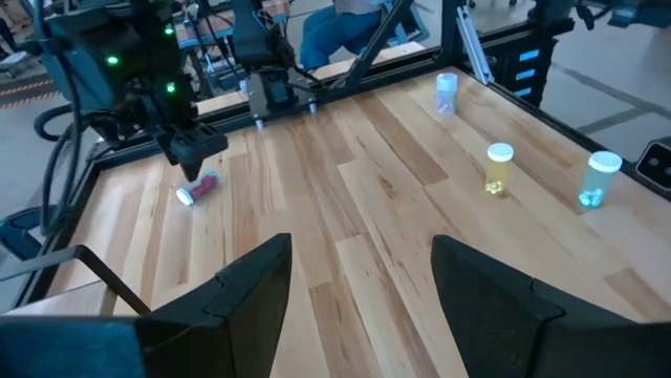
which way to nudge the arm for the yellow bottle near column 499, row 167, left or right
Right.
if the hand moves 5 in straight ahead, does it still fall short of the yellow bottle near column 499, row 167
Answer yes or no.
Yes.
